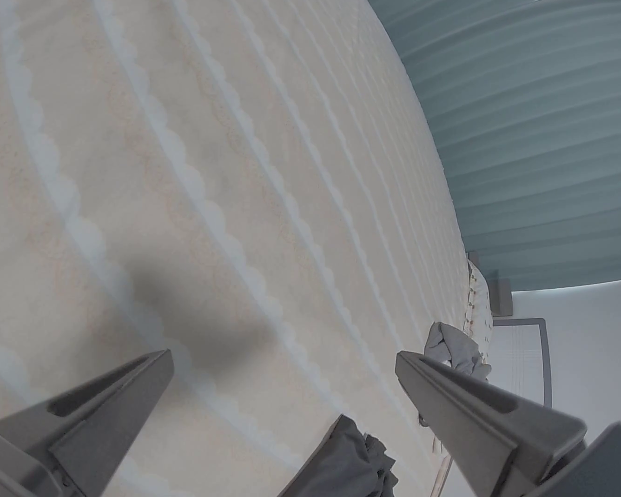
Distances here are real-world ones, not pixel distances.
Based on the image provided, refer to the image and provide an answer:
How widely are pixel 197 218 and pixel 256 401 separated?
148 mm

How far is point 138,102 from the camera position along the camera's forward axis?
0.120 metres

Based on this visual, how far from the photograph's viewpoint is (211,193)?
161 mm

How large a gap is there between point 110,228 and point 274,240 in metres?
0.125

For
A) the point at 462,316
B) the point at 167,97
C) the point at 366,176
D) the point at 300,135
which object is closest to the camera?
the point at 167,97

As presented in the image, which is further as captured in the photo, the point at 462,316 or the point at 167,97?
the point at 462,316

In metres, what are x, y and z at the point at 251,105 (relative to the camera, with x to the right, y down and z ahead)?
(-0.052, -0.132, 0.197)

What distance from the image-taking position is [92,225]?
100mm

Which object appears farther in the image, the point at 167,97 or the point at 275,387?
the point at 275,387

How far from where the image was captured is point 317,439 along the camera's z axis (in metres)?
0.218

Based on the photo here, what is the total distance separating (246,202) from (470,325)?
116.2 centimetres

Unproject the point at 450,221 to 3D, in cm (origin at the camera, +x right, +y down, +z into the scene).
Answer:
(59.3, -11.1, 95.5)

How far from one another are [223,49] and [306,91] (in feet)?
0.388

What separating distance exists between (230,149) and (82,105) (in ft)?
0.364

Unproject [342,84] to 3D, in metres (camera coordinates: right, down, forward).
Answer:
(0.058, -0.266, 0.348)

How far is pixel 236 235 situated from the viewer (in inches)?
6.83

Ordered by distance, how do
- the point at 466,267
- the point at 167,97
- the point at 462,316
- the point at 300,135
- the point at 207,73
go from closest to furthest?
1. the point at 167,97
2. the point at 207,73
3. the point at 300,135
4. the point at 462,316
5. the point at 466,267

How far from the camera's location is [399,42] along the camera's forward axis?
1.051m

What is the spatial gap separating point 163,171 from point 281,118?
0.141 metres

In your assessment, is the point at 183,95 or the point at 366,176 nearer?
the point at 183,95

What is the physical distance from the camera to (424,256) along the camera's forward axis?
55.5cm

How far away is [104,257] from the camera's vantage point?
10.4cm

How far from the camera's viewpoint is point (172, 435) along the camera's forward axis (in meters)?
0.117
